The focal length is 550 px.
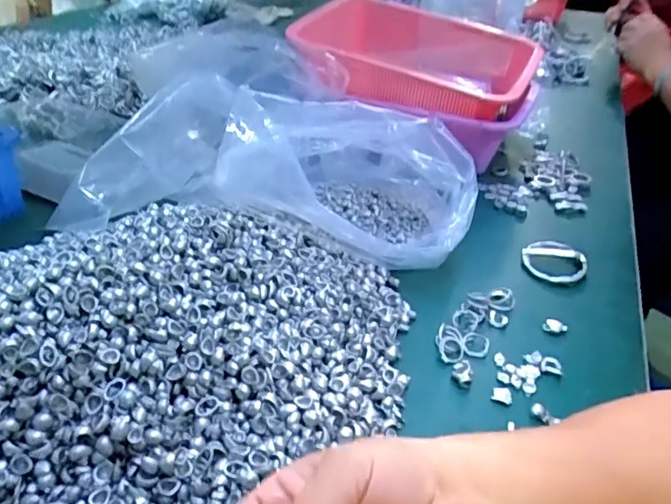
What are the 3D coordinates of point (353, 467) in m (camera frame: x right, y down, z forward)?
(0.008, 0.089, 0.229)

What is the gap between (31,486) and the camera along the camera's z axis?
30.8 cm

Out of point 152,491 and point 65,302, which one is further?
point 65,302

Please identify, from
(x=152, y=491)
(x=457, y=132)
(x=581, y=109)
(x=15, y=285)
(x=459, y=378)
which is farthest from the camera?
(x=581, y=109)

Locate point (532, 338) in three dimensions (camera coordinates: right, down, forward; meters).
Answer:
(0.158, 0.070, 0.443)

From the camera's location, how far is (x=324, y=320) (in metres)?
0.416

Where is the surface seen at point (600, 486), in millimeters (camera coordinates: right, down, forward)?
(127, 112, 264)

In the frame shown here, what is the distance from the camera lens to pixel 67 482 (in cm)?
31.0

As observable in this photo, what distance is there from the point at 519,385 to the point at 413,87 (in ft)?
1.330

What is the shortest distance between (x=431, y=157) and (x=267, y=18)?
0.998 metres

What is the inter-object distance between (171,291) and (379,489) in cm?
22.3

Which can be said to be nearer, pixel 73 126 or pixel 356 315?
pixel 356 315

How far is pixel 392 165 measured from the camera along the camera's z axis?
59.8cm

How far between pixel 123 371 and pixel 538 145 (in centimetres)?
58.4

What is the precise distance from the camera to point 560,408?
386mm

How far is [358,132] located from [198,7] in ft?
3.025

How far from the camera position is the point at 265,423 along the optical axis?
0.347 m

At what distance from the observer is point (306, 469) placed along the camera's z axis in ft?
0.813

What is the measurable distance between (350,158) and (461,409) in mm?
325

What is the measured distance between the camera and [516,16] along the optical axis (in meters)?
0.731

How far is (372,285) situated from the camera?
0.477 m

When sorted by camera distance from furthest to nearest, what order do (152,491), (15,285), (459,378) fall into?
1. (459,378)
2. (15,285)
3. (152,491)
